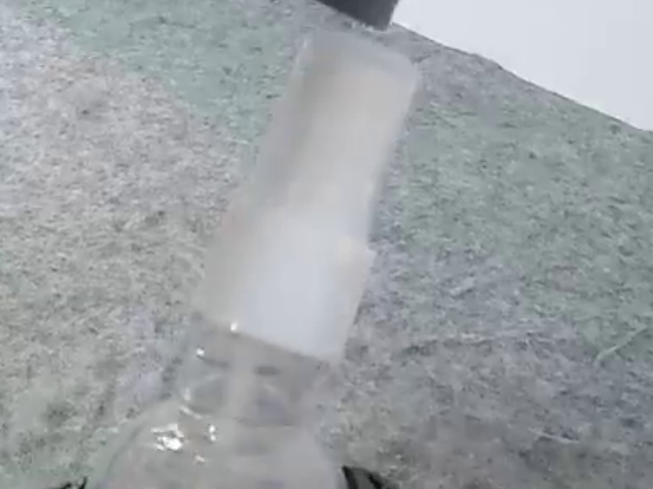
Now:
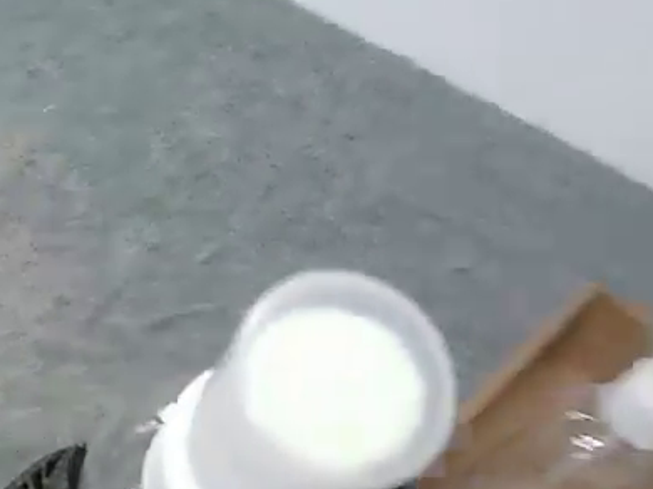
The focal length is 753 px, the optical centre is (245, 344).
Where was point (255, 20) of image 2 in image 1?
[504, 90]
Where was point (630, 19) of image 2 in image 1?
out of view
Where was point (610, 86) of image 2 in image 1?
out of view
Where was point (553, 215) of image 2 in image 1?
out of view
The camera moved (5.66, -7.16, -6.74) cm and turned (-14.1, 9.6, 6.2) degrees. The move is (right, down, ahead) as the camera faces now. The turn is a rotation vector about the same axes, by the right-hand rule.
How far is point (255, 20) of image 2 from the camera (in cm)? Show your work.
In image 1: (504, 90)
Lens distortion: small
Corrected for the turn = (504, 90) rotated by (14.1, -9.6, -6.2) degrees = (351, -147)
Disparity in y = -147 - 20 = -167 px
Pixels from centre = -147 - 344 = -491 px
Depth = (focal length * move down - pixels from centre * move ahead) / disparity = (753 * (-7.16) - (-491) * (-6.74)) / (-167) = (-5391.48 - 3309.34) / (-167) = -8700.82 / (-167) = 52.1 cm
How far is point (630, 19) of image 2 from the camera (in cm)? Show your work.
In image 1: out of view, so can't triangulate
Depth: about 43.7 cm
